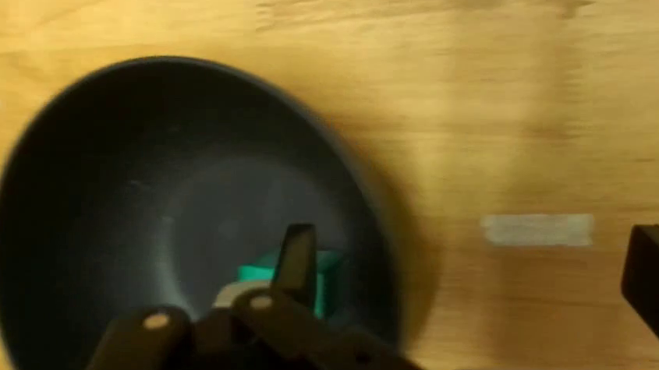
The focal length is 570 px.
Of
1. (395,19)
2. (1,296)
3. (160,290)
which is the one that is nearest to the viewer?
(395,19)

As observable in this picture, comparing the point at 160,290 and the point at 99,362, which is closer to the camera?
the point at 99,362

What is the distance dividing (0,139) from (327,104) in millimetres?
183

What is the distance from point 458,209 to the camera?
9.04 inches

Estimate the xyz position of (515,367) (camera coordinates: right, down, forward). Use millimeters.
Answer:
(77, 76, 231)

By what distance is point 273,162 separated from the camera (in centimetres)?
25.6

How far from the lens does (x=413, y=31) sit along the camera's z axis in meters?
0.23

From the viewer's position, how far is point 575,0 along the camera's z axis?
0.20 meters

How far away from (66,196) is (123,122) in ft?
0.15

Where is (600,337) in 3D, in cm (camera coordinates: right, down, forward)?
(10.7, 6.0, 21.7)

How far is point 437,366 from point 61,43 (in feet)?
0.76

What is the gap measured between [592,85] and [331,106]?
102 millimetres

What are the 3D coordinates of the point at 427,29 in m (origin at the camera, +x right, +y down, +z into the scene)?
(0.039, -0.061, 0.224)

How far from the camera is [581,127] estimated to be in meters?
0.21

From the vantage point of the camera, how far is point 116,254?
27.8cm

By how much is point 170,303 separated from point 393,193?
0.13 metres

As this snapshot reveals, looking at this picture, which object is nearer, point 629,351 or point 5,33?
point 629,351

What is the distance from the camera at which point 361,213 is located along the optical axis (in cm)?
23.8

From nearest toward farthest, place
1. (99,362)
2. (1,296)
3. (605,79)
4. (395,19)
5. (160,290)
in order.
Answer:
(99,362)
(605,79)
(395,19)
(1,296)
(160,290)

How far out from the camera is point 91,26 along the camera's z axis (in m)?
0.28

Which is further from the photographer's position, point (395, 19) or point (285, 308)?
point (395, 19)

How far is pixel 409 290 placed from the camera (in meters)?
0.24

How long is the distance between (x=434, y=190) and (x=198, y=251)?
4.66 inches
